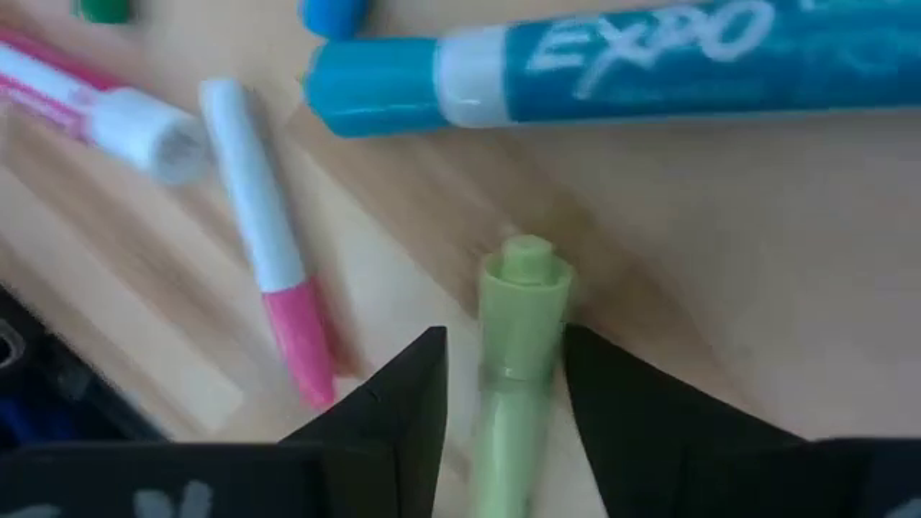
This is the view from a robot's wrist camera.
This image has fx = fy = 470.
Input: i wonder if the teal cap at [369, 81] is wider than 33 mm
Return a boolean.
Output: False
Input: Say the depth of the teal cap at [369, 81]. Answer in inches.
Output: 3.3 in
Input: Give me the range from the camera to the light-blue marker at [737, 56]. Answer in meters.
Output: 0.064 m
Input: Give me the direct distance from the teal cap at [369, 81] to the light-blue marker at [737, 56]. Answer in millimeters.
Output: 58 mm
